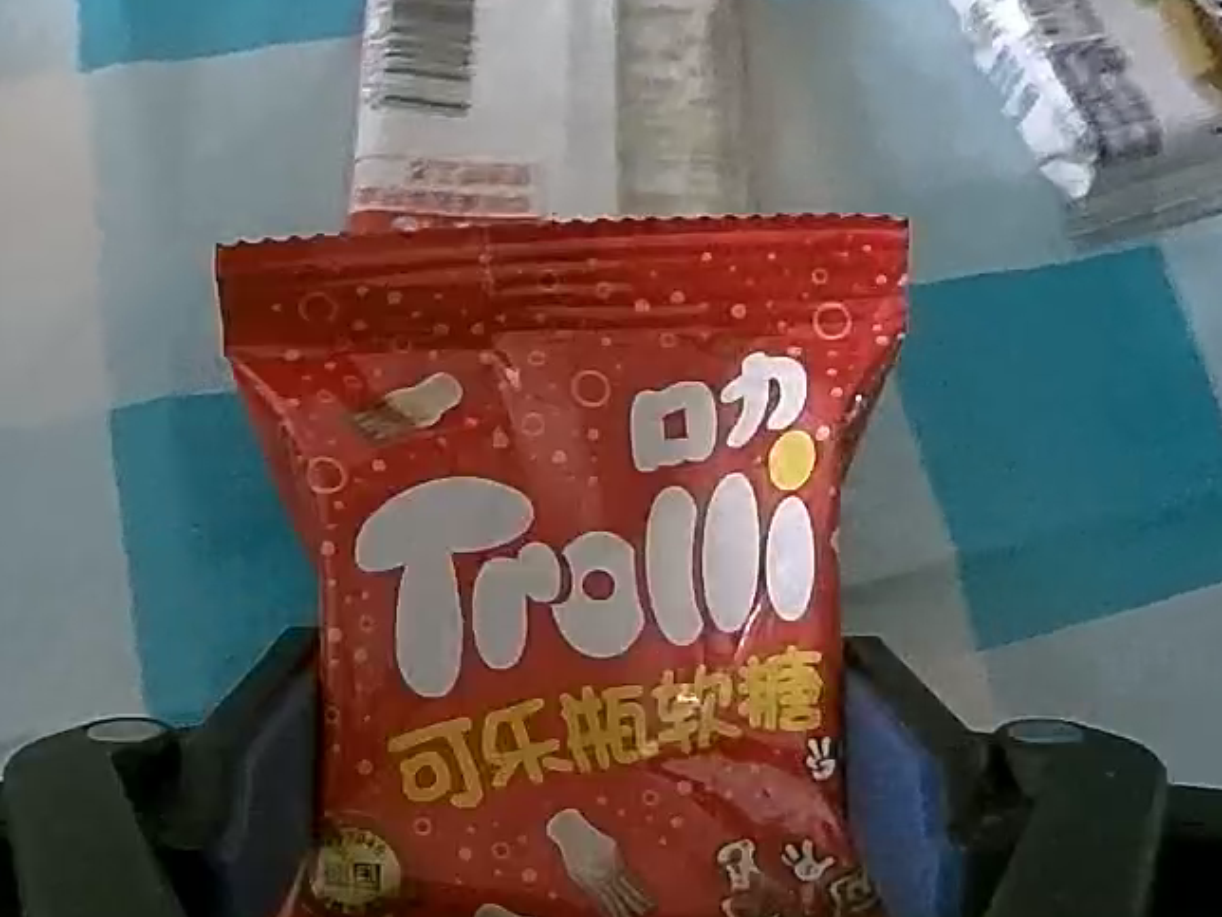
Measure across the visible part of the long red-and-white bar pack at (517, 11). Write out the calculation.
Real size ≈ 6.0 cm
Edges: (365, 11), (742, 11)
Size in the image = 742 - 365 = 377 px
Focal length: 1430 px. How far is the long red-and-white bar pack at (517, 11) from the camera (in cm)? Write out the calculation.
Distance = focal length * real size / size in the image = 1430 * 6.0 / 377 = 22.8 cm
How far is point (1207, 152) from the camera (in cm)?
21.6
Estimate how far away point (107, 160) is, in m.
0.20
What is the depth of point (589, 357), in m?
0.15
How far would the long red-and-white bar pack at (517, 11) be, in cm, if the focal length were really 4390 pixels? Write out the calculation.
Distance = focal length * real size / size in the image = 4390 * 6.0 / 377 = 69.9 cm
